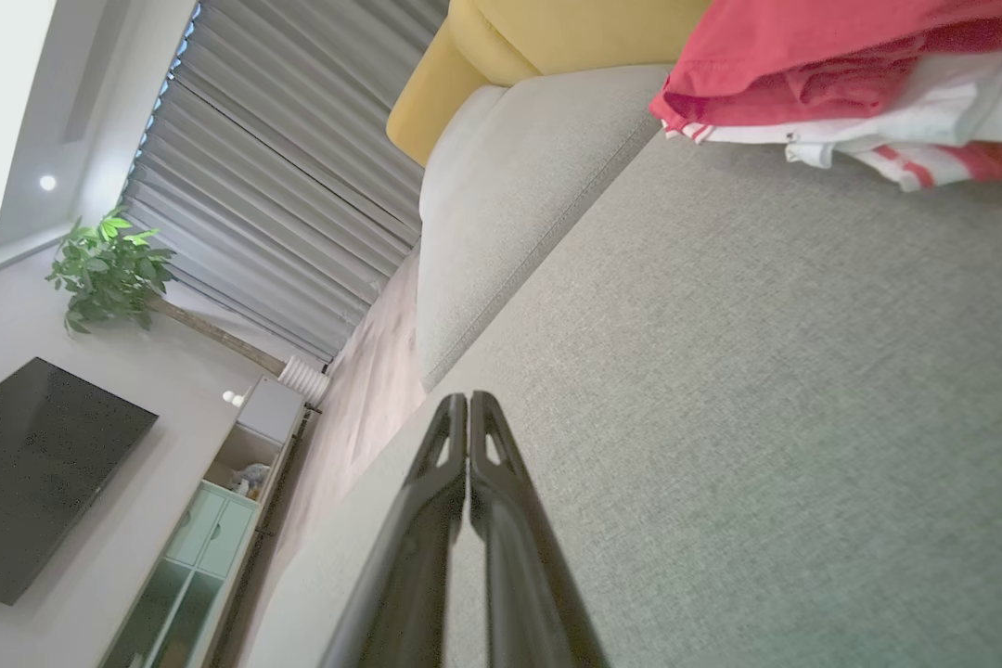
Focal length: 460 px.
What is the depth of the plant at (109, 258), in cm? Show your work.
Real size ≈ 69.4 cm
Edges: (106, 215), (114, 321)
Apparent size = √((114 - 106)² + (321 - 215)²) = 106 px
Depth = focal length × real size / apparent size = 460 × 69.4 / 106 = 301.2 cm
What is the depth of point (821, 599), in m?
0.130
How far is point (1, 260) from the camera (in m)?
2.774
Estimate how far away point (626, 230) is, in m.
0.315
